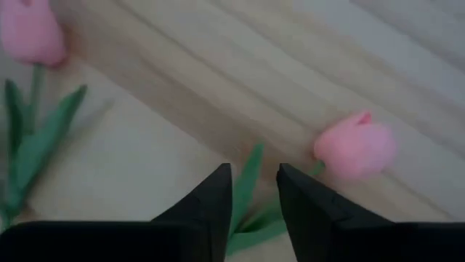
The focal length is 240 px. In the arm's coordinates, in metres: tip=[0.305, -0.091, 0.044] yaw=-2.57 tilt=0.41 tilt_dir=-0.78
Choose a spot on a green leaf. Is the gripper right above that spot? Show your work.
Green leaf: at (247, 171)
Going straight down, the gripper lands at: (257, 162)
Gap right in the picture ≈ -0.007 m
Gap up in the picture ≈ -0.006 m
Picture right, in the arm's axes = (cos(yaw), sin(yaw)) = (cos(-2.57), sin(-2.57)) = (-0.841, -0.541)
Picture up, in the arm's axes = (-sin(yaw), cos(yaw)) = (0.541, -0.841)
Move = gap right × picture right + gap up × picture up = -0.007 × (-0.841, -0.541) + (-0.006) × (0.541, -0.841) = (0.003, 0.009) m
Goal = tip + move = (0.305, -0.091) + (0.003, 0.009) = (0.308, -0.082) m
Length of the move = √(0.003² + 0.009²) = 0.009 m
Lined up (within 0.02 m)? 0.009 < 0.02, so yes
